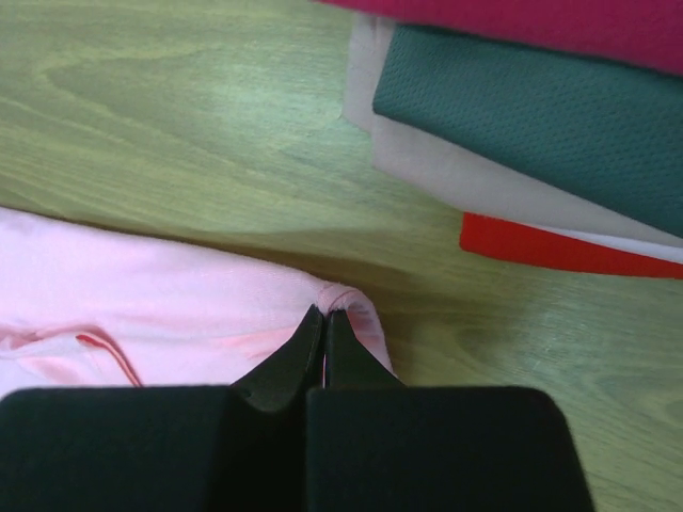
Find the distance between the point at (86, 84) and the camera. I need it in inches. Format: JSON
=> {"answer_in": 7.6}
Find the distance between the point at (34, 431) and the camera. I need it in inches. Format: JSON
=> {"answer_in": 1.3}
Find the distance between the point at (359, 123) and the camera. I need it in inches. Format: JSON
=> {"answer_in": 5.7}
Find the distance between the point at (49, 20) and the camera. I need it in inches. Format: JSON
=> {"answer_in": 7.6}
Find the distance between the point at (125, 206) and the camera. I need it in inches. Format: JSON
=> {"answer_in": 8.1}
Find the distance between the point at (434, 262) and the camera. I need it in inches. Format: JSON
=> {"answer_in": 6.2}
